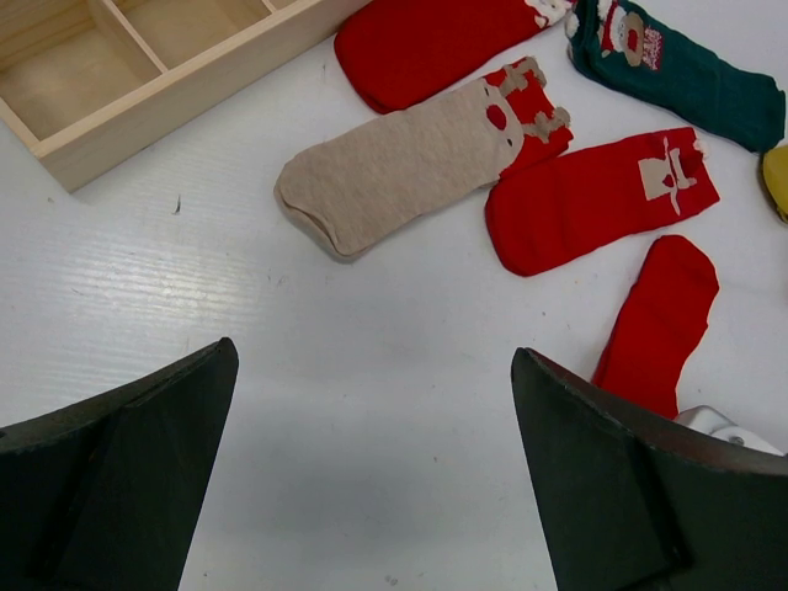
[request] A stop to keep the red sock at (584, 200) from being dragged toward the gripper should go on which side of the red sock at (584, 200), left or right, in the camera's view?
[reply] left
[request] Going to the red sock at (584, 200) and then back again, does the gripper move leftward first, in the camera's view?
[reply] no
